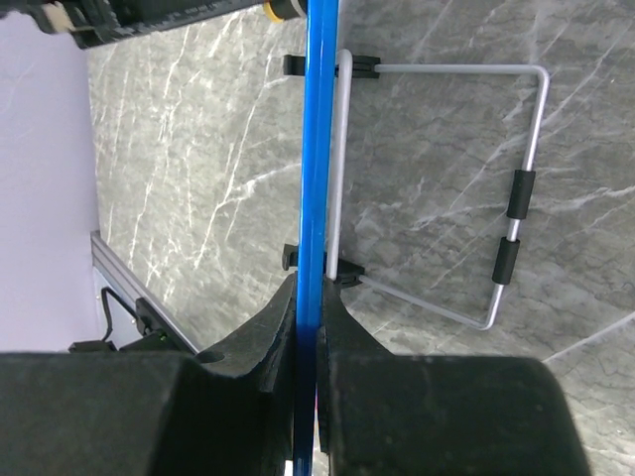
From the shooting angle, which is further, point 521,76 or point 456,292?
point 456,292

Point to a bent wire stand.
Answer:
(516, 198)

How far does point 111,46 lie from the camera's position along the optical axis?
49.7 centimetres

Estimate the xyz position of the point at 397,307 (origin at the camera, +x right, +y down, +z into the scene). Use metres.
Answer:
(0.053, 0.053, 0.290)

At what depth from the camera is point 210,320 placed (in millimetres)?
492

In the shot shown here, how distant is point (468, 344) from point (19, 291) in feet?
2.475

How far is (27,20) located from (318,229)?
64.2 cm

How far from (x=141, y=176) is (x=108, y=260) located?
24.2cm

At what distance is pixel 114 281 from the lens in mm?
691

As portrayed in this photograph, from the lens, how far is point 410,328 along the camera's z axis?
0.941 feet

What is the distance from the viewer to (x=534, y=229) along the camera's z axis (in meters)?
0.215

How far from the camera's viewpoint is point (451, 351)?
0.267 metres

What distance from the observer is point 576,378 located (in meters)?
0.218

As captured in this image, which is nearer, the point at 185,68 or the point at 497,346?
the point at 497,346

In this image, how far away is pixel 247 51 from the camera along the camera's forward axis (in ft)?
1.090

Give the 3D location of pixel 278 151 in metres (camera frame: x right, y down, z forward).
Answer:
(-0.041, -0.073, 0.336)

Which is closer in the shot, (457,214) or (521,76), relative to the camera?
(521,76)
